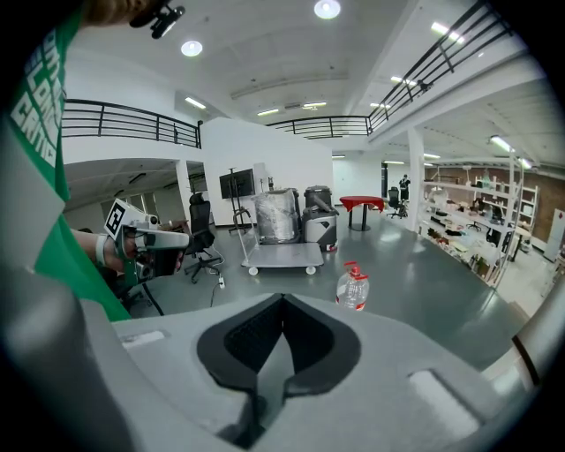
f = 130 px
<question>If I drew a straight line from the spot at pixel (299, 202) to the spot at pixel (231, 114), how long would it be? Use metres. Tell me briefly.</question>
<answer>Estimated: 6.07 meters.</answer>
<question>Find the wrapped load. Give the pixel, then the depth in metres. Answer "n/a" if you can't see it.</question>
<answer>(277, 217), 2.20 meters</answer>
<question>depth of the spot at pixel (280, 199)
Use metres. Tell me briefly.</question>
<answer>Close to 2.14 meters.</answer>
